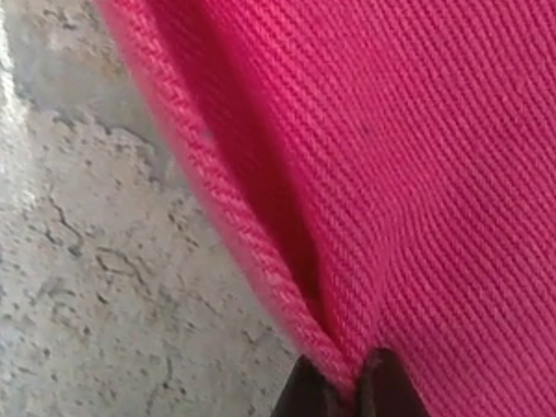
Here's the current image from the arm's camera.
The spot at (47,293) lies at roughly ten centimetres from the camera.
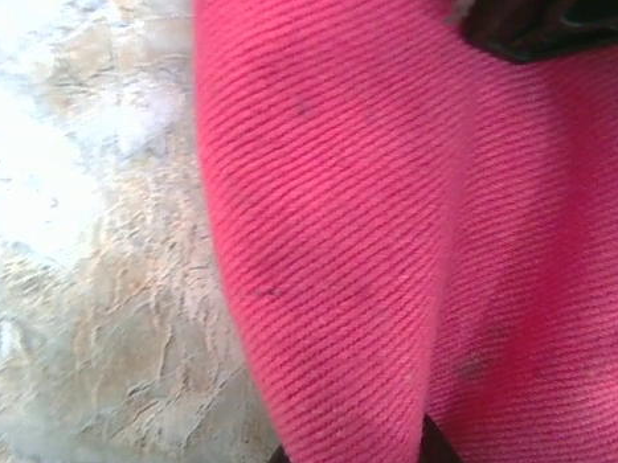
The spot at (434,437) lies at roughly eight centimetres from the camera.
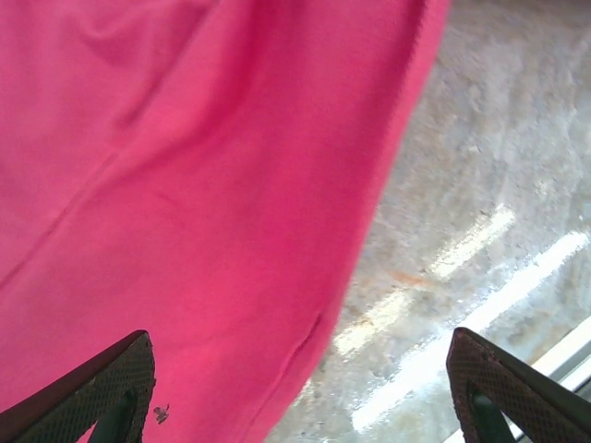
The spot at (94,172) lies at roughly twenty-six centimetres from the camera.
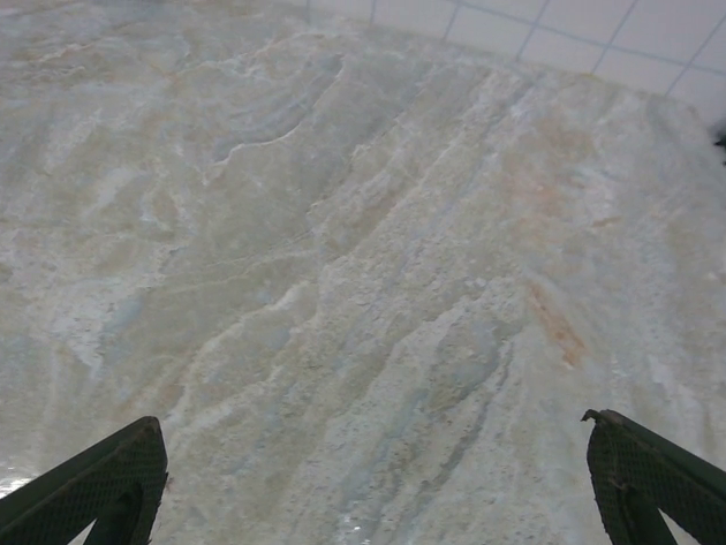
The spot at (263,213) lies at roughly twenty-seven centimetres from the camera.
